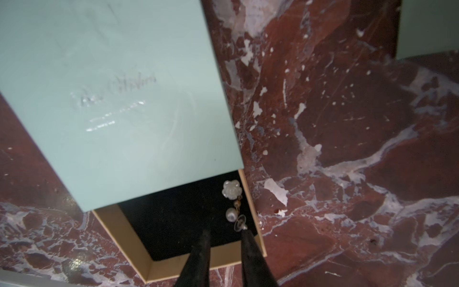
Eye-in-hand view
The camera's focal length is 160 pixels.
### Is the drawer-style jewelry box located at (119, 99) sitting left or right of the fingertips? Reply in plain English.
The lateral correction needed for the drawer-style jewelry box is to the left.

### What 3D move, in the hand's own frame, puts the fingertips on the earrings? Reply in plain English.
In the tool frame, the earrings are offset from the fingertips by 0.2 in to the right, 0.7 in up and 0.5 in forward.

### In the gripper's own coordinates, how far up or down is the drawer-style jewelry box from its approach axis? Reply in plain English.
In the gripper's frame, the drawer-style jewelry box's up/down displacement from the approach line is 2.9 in up.

